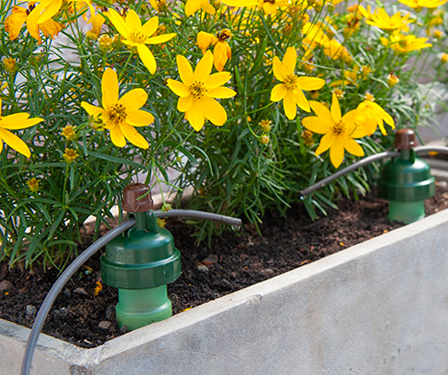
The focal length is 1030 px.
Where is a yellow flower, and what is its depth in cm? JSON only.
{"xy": [201, 91], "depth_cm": 52.6}
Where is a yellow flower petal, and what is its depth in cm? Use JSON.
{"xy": [109, 88], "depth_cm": 50.0}
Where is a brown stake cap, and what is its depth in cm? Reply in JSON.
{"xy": [134, 200], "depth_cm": 52.8}
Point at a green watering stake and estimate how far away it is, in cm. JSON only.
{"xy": [141, 263], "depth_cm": 53.1}
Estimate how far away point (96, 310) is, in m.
0.572
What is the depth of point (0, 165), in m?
0.567
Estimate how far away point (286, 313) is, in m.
0.564
